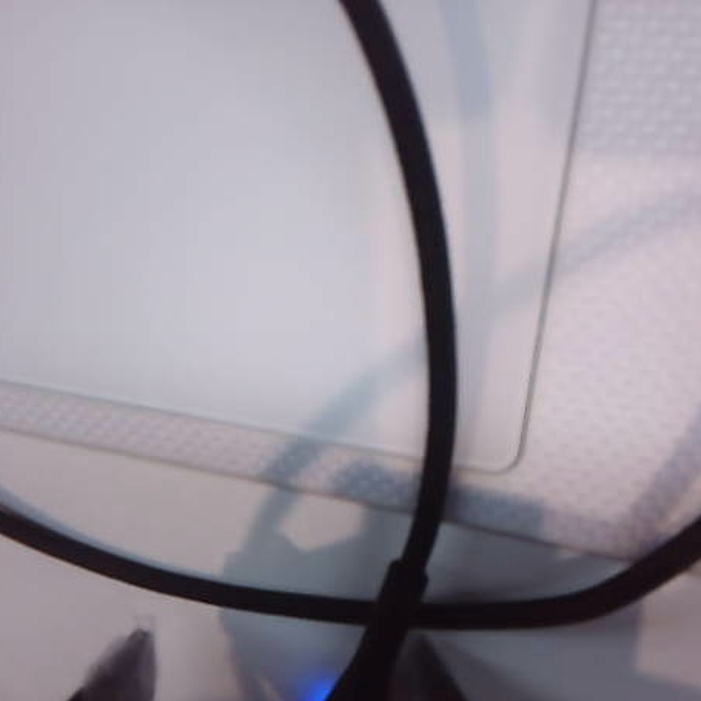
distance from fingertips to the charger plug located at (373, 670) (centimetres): 1.4
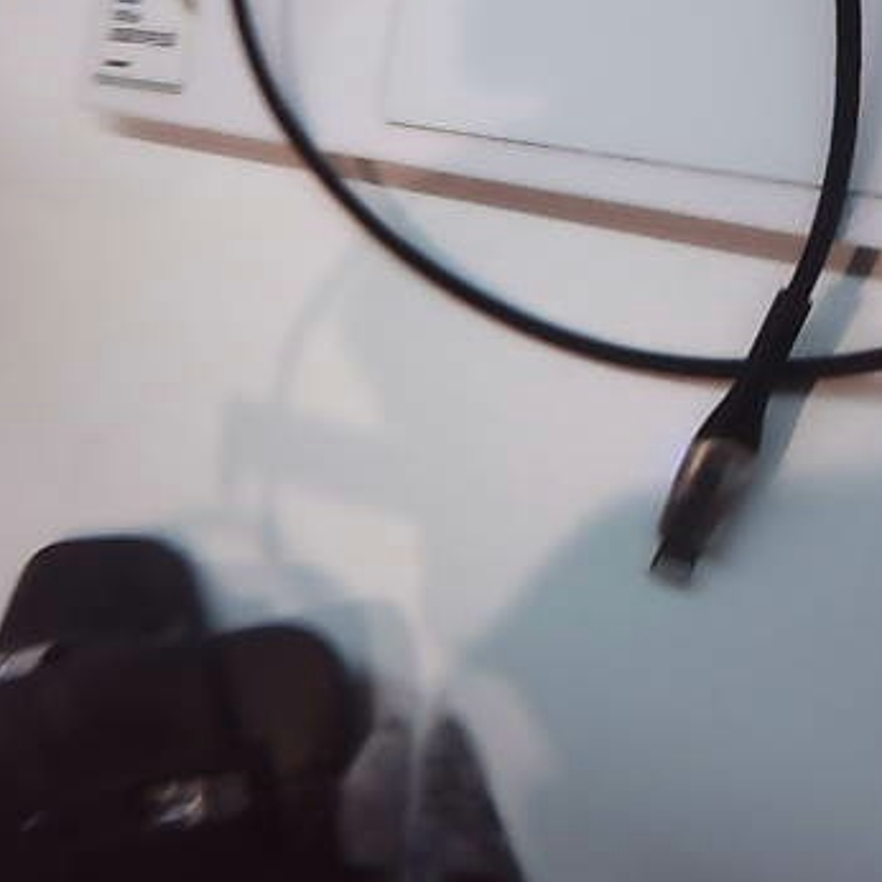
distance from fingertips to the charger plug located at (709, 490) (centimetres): 9.2
